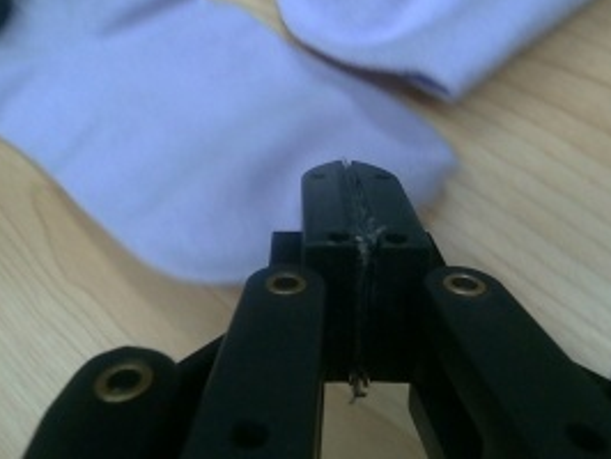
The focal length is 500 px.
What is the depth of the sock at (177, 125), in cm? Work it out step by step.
True size: about 8.1 cm
Endpoints: (106, 225), (253, 20)
Apparent size = sqrt((253 - 106)^2 + (225 - 20)^2) = 252 px
Distance from the camera = focal length * true size / apparent size = 500 * 8.1 / 252 = 16.1 cm
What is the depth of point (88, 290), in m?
0.137
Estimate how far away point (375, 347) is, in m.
0.079
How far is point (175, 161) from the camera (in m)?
0.147
